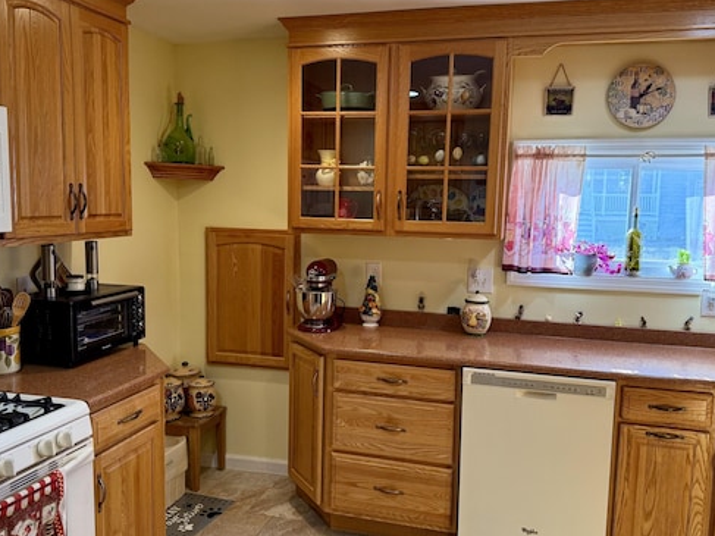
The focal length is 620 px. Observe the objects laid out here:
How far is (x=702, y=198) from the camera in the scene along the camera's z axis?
9.36 feet

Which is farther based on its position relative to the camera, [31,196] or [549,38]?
[549,38]

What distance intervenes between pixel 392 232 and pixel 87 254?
1.37 m

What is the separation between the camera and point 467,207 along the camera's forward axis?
291 centimetres

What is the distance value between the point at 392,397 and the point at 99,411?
1.23 m

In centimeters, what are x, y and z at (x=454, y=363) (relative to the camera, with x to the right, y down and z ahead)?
(42, 41, 265)

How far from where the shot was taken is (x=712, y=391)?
2.40m

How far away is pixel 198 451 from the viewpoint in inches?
133

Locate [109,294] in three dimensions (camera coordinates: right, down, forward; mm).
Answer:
(-1013, 108, 2537)

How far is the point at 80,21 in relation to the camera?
2.40 m

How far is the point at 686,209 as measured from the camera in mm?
2901

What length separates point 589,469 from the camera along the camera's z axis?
252 centimetres

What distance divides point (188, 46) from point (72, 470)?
7.98 ft

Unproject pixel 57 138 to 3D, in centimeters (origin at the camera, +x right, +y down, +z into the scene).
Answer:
(-111, -48, 231)

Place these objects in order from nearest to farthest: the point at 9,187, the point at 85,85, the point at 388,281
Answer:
the point at 9,187 < the point at 85,85 < the point at 388,281

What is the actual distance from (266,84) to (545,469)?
7.82ft

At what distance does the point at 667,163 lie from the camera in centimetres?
290

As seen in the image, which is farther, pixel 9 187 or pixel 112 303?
pixel 112 303

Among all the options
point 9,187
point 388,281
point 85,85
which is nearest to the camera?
point 9,187

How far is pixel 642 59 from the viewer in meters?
2.88

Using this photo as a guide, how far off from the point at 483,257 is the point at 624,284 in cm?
69

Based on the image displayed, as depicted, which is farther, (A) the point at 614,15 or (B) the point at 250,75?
(B) the point at 250,75

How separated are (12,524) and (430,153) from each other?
7.20 ft
